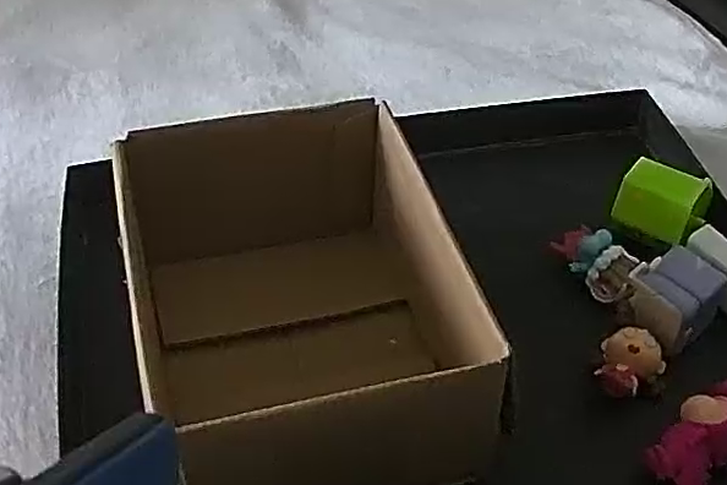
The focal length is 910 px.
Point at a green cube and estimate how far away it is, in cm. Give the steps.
Position in the image: (663, 201)
Endpoints: (619, 188), (704, 219)
Apparent size = √((704 − 619)² + (219 − 188)²) = 90 px
Real size ≈ 5.5 cm
Depth = focal length × real size / apparent size = 910 × 5.5 / 90 = 55.6 cm
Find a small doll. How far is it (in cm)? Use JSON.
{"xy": [630, 359], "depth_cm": 46.6}
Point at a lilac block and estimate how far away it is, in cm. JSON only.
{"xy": [682, 293], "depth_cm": 48.3}
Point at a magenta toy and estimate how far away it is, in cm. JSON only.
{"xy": [706, 436], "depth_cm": 42.9}
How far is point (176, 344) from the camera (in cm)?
45.3
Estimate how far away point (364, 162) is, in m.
0.501
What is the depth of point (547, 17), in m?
0.780
